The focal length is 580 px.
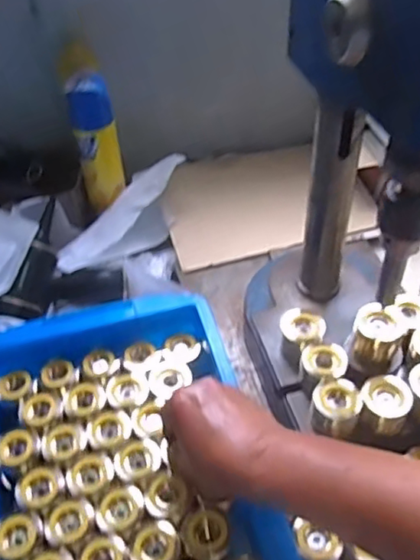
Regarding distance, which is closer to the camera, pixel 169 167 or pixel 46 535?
pixel 46 535

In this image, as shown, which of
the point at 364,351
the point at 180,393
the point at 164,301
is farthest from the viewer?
the point at 164,301

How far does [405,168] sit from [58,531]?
0.38 meters

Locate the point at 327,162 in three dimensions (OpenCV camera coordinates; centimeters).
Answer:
(10.4, -10.4, 52.0)

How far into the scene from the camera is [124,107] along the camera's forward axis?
79.1cm

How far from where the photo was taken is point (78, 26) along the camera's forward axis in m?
0.70

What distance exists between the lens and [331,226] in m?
0.57

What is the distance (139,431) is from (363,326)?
0.22 metres

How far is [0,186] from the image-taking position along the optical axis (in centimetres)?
76.4

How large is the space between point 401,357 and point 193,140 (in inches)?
17.58

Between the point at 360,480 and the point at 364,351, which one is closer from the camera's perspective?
the point at 360,480

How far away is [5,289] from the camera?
662mm

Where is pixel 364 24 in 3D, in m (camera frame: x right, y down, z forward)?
(0.092, -0.154, 0.353)

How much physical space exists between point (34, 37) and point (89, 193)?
0.20 m

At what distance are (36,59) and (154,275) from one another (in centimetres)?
30.8

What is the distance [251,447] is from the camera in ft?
1.29

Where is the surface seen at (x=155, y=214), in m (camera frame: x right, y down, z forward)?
(-0.076, -0.090, 0.798)

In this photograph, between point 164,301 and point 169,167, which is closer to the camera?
point 164,301

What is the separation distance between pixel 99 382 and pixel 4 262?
0.639ft

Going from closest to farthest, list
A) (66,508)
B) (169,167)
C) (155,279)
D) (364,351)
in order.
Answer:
(66,508) → (364,351) → (155,279) → (169,167)

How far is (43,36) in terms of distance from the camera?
0.70 meters

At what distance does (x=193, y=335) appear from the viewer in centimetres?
60.0

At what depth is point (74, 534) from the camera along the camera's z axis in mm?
470
